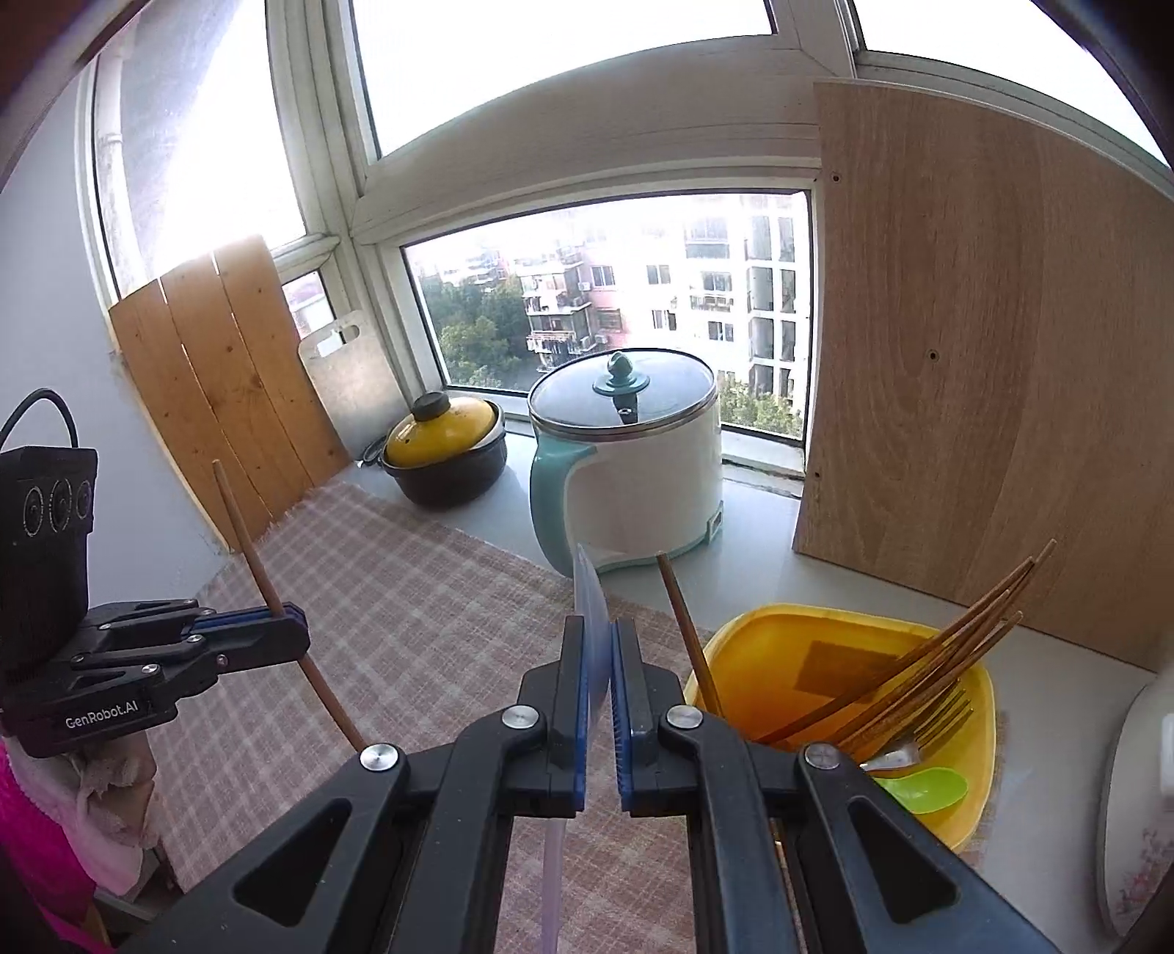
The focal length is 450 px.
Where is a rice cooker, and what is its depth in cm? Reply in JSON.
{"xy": [625, 475], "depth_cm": 34.8}
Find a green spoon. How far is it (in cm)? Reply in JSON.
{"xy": [931, 789], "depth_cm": 13.1}
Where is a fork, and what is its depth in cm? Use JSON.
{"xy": [947, 713], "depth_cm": 14.5}
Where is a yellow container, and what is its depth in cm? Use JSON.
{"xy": [780, 660], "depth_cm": 21.5}
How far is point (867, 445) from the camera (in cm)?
31.0
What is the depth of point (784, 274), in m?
0.379
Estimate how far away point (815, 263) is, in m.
0.330
